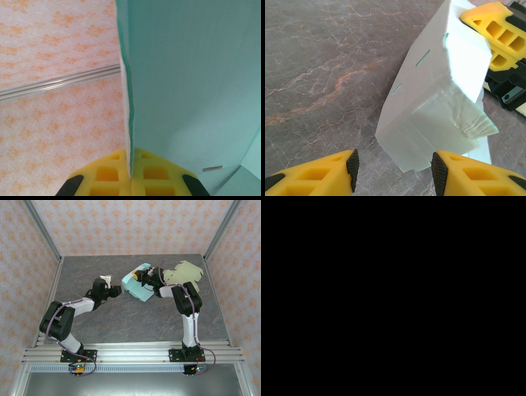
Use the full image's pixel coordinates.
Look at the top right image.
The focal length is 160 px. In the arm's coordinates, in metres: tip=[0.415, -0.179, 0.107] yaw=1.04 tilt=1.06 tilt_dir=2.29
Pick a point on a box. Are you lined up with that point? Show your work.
Box: pixel (435, 102)
Spot straight below the gripper: (352, 171)
Gap right in the picture: about 0.018 m
Gap up in the picture: about 0.032 m
Picture right, in the arm's axes = (cos(yaw), sin(yaw)) = (cos(1.04), sin(1.04)) = (0.506, 0.862)
Picture up, in the arm's axes = (-sin(yaw), cos(yaw)) = (-0.862, 0.506)
Move = gap right * picture right + gap up * picture up = 0.018 * (0.506, 0.862) + 0.032 * (-0.862, 0.506) = (-0.018, 0.032) m
Target = tip + move = (0.415, -0.179) + (-0.018, 0.032) = (0.397, -0.147) m
Distance to move = sqrt((-0.018)^2 + 0.032^2) = 0.037 m
Lined up (within 0.02 m)? 0.037 >= 0.02, so no
